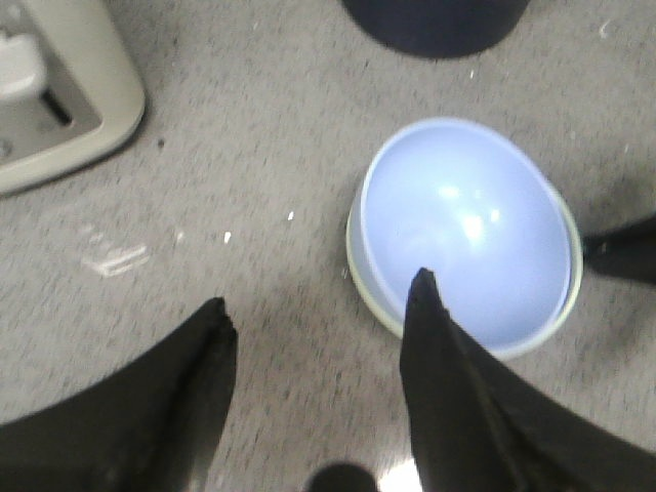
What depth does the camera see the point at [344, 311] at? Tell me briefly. The point at [344, 311] sits about 324 mm away.
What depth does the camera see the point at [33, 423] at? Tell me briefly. The point at [33, 423] sits about 66 mm away.
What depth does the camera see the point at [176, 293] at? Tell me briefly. The point at [176, 293] sits about 322 mm away.
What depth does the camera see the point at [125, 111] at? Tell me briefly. The point at [125, 111] sits about 325 mm away.
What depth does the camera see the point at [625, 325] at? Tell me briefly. The point at [625, 325] sits about 328 mm away.
